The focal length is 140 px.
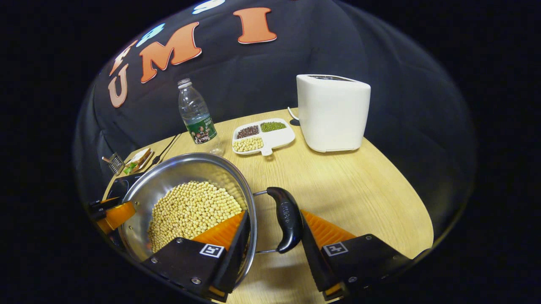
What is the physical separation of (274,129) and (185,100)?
22.8cm

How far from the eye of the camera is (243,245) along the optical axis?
9.2 cm

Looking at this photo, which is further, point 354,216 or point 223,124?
point 223,124

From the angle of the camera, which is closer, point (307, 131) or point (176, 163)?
point (176, 163)

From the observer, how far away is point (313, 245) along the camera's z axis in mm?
77

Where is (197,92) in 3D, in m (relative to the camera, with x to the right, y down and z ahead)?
(-0.148, -0.142, 0.214)

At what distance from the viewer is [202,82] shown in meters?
0.42

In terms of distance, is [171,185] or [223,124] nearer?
[171,185]

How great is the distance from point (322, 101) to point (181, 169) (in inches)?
10.89

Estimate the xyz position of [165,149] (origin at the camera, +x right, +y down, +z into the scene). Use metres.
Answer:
(-0.400, -0.026, 0.397)

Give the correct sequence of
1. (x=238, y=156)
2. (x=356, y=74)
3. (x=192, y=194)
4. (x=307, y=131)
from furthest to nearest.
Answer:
(x=356, y=74)
(x=238, y=156)
(x=307, y=131)
(x=192, y=194)

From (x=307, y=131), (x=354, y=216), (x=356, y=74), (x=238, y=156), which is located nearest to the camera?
(x=354, y=216)

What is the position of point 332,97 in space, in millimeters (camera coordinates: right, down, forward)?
(97, -104, 180)

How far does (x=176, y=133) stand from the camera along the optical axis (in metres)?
0.54

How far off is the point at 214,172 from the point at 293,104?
1.568 ft

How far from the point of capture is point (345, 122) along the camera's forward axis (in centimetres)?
20.5

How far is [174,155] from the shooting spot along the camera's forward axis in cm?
35.6

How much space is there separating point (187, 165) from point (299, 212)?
19.7 centimetres

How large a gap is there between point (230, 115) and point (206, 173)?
410 millimetres

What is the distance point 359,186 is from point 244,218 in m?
0.18

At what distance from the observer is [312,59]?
1.317 feet

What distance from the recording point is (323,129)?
221 millimetres

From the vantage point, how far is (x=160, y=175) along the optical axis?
0.639 ft
